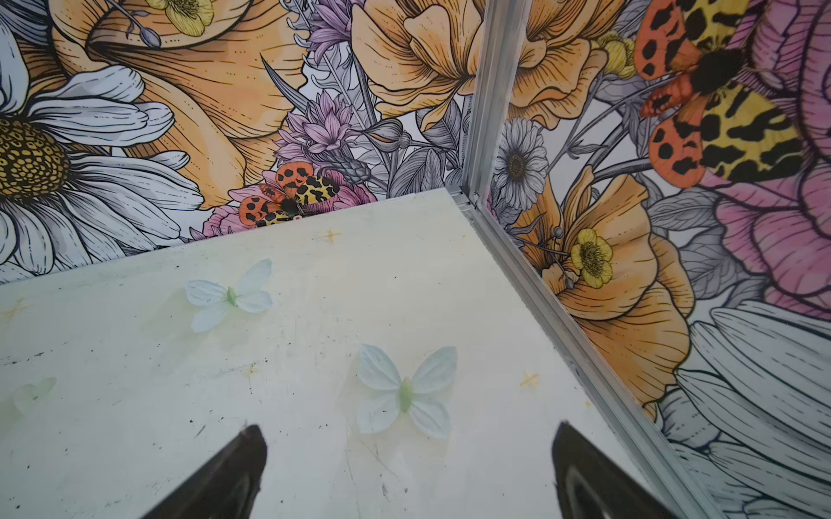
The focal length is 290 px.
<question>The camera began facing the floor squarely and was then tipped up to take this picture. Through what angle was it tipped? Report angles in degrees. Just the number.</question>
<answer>43</answer>
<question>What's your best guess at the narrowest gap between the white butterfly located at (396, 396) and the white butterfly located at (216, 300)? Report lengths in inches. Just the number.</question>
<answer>5.0</answer>
